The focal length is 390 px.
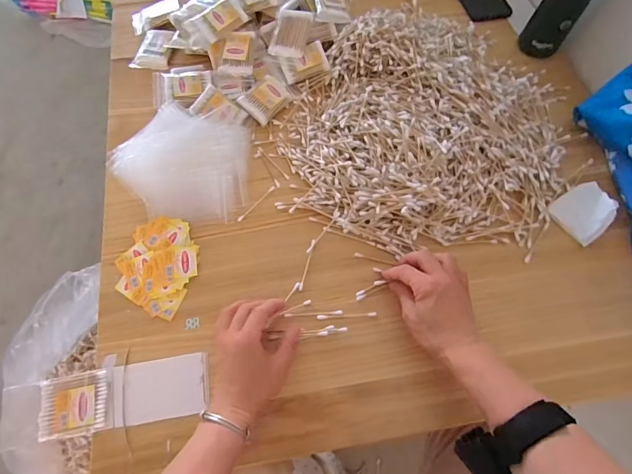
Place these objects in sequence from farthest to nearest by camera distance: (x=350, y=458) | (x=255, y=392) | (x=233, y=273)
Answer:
(x=350, y=458), (x=233, y=273), (x=255, y=392)

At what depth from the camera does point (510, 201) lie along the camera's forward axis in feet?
1.741

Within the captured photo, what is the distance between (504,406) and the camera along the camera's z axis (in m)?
0.366

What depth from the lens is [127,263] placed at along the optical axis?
478 mm

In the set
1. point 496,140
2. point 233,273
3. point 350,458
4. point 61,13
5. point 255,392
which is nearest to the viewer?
point 255,392

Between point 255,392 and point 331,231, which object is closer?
point 255,392

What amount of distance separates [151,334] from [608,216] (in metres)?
0.581

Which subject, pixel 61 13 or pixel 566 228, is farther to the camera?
pixel 61 13

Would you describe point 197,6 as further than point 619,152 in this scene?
Yes

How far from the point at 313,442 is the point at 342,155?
34.5 centimetres

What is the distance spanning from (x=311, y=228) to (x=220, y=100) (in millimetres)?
236

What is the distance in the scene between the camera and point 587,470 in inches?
12.44

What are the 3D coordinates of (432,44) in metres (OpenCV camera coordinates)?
(0.174, -0.292, 0.586)

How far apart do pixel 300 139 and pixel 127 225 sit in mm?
271

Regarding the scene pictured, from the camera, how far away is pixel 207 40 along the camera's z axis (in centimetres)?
58.7

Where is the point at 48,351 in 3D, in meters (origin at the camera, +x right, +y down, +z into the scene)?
(-0.534, 0.227, 0.753)

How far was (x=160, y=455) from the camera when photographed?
16.52 inches

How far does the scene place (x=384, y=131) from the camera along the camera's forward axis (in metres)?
0.533

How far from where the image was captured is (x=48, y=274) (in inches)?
38.32

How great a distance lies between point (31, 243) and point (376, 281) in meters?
1.024

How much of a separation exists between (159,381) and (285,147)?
1.130 ft

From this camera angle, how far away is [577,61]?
0.633m

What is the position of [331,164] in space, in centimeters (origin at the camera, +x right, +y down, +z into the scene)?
(1.9, -9.9, 52.5)
